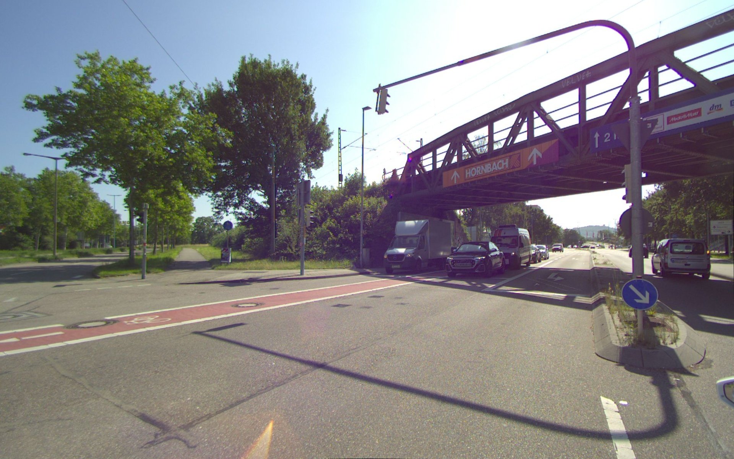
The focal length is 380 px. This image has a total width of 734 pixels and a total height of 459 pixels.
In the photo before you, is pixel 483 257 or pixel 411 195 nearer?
pixel 483 257

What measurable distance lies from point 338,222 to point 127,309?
20.5 metres

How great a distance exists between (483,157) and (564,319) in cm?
1682

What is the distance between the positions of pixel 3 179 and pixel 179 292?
4811 centimetres

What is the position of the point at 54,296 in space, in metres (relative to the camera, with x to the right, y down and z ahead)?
(-10.21, 1.99, 12.18)

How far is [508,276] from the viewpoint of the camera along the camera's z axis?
17616mm

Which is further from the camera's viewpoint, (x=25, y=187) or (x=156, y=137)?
(x=25, y=187)

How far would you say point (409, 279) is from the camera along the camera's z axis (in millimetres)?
16974

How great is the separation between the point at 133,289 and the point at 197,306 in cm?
610

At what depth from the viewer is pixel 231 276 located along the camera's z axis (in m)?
17.7

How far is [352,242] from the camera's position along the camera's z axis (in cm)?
2710

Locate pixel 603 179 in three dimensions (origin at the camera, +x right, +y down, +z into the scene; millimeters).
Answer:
(13640, -2990, 22008)

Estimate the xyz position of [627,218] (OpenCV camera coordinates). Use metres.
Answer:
(5.41, -0.27, 7.92)

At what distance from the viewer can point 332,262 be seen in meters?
24.4

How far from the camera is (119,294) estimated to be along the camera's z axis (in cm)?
1272

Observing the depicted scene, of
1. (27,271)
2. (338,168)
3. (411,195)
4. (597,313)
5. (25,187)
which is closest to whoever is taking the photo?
(597,313)

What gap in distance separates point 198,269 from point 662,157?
24665 mm

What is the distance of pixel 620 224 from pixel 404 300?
5.42 meters

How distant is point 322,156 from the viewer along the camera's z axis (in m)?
38.9

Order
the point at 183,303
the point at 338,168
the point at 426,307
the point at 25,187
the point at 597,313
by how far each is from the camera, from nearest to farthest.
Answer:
the point at 597,313, the point at 426,307, the point at 183,303, the point at 338,168, the point at 25,187

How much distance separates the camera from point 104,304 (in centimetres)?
1045

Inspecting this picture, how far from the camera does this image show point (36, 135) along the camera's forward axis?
70.2 feet

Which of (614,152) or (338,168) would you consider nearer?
(614,152)
